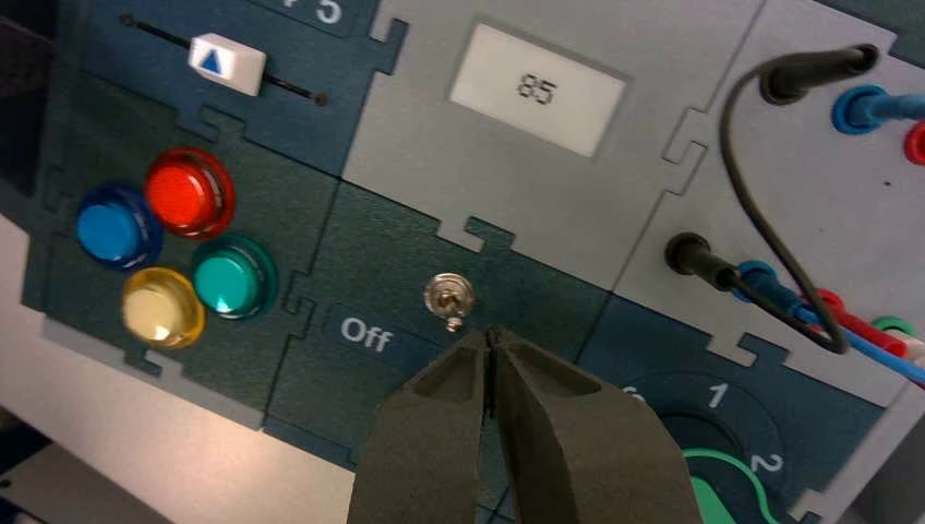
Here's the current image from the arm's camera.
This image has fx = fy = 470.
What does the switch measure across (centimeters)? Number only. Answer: 1.7
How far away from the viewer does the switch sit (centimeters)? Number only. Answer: 16.1
